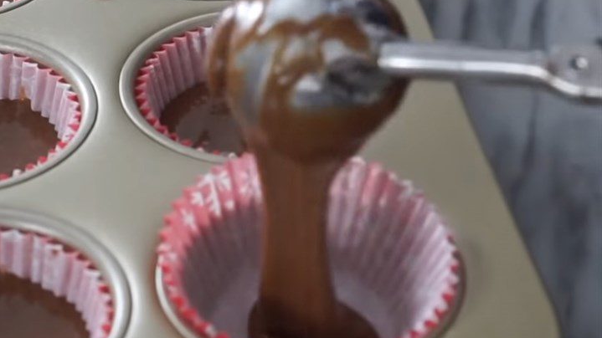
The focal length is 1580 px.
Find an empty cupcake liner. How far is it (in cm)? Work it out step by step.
Position in the image: (361, 249)
Edges: (157, 254), (459, 267)
Apparent size = √((459 − 157)² + (267 − 254)²) = 302 px
Actual size ≈ 6.9 cm
Depth = focal length × actual size / apparent size = 1580 × 6.9 / 302 = 36.1 cm
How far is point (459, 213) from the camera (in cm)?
35.9
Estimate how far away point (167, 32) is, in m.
0.424
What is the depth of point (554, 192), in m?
0.395
